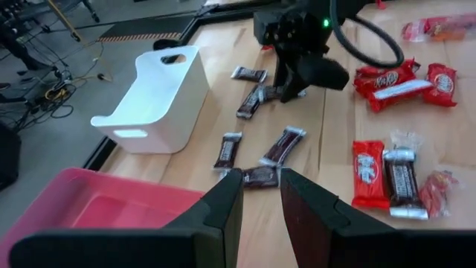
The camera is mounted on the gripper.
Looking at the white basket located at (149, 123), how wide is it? Approximately 21 cm.
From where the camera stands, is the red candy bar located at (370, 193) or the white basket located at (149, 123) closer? The red candy bar, I think.
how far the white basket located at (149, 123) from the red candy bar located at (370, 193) I get 29 cm.
